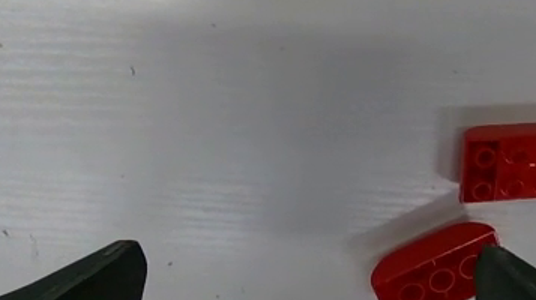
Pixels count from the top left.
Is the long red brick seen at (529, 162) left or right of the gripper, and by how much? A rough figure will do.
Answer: Right by 0.10 meters.
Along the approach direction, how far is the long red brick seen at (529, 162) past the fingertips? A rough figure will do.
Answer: Around 0.10 meters.
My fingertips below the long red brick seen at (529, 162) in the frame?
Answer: Yes.
